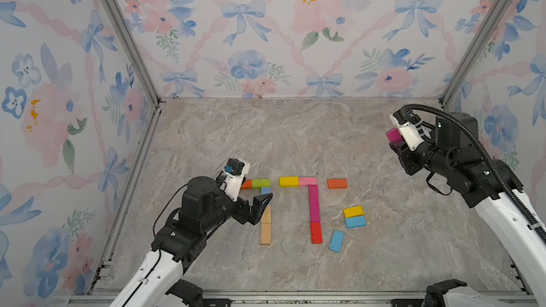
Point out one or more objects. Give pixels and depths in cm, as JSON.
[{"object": "red block", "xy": [317, 236], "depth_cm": 88.6}, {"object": "magenta block", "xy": [313, 195], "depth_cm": 97.0}, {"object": "magenta block", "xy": [315, 207], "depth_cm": 94.4}, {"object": "pink block", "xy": [304, 181], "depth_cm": 99.1}, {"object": "blue block", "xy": [351, 222], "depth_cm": 91.2}, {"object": "green block", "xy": [256, 183], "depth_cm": 98.3}]
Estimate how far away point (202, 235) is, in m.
0.600
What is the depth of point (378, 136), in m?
1.125
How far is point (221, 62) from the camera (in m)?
1.138
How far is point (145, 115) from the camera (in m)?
1.221
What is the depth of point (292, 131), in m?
1.137
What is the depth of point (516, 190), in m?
0.482
